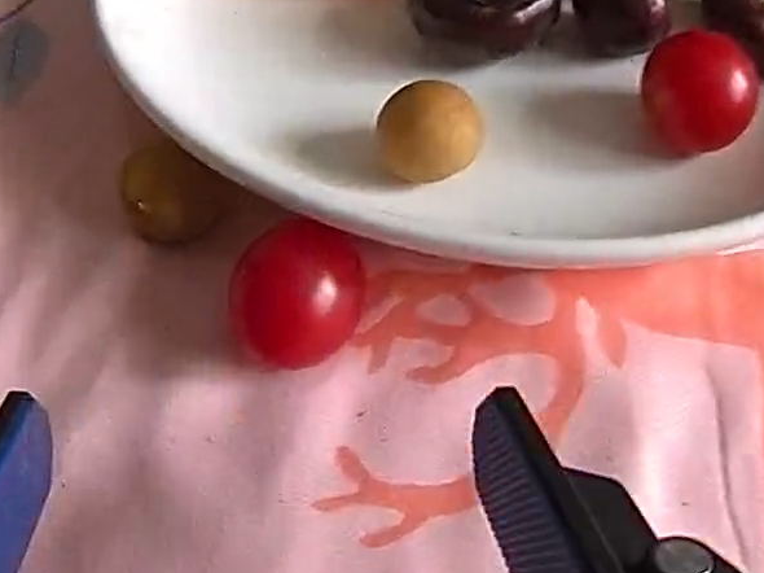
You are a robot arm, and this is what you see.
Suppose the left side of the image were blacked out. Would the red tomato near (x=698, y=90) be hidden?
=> no
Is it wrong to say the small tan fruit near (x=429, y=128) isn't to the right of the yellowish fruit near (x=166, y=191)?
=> yes
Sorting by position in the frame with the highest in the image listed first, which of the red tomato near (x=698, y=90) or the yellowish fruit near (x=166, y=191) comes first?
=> the red tomato
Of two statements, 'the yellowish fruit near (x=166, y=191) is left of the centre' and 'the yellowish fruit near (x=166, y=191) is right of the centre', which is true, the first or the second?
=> the first
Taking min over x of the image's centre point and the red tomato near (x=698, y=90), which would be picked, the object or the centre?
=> the centre
